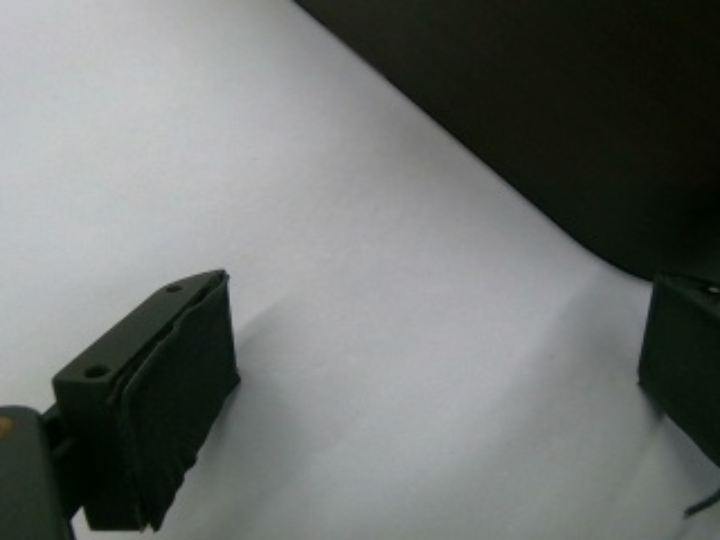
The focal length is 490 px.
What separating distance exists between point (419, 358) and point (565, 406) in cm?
3.1

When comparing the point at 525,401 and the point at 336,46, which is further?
the point at 336,46

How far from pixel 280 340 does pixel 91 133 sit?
3.37 inches

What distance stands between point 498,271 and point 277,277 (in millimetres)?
51

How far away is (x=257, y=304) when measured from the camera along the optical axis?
112 mm

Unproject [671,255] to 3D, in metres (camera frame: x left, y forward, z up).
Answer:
(-0.061, 0.091, 0.003)

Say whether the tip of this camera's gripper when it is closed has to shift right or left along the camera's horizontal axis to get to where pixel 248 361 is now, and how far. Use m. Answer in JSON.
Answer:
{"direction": "left", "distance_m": 0.040}

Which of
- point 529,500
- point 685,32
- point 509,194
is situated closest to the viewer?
point 685,32

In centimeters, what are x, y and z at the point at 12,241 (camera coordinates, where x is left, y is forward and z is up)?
(8.6, 12.6, 0.7)

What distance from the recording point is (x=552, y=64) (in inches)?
3.39

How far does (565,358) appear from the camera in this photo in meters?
0.10

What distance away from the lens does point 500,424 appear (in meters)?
0.10

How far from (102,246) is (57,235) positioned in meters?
0.01

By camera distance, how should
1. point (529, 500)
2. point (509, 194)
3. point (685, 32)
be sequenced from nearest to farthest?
point (685, 32), point (529, 500), point (509, 194)

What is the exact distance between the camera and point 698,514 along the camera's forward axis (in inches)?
3.05

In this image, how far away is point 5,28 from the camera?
166mm

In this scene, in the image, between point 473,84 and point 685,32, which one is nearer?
point 685,32

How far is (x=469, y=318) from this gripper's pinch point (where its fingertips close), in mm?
10

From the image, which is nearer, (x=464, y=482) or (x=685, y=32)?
(x=685, y=32)

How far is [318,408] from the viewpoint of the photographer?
0.328 feet

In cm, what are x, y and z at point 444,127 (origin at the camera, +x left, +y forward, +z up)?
(-2.2, 12.7, 3.8)

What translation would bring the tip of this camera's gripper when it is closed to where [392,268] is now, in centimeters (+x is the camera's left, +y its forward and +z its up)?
(1.0, 0.0, 0.8)

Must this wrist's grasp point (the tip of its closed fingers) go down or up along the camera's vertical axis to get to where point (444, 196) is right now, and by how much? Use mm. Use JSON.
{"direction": "up", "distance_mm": 26}

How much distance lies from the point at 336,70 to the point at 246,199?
0.162 feet

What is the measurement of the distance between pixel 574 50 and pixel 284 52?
0.10 meters

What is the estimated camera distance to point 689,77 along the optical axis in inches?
2.65

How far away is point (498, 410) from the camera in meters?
0.10
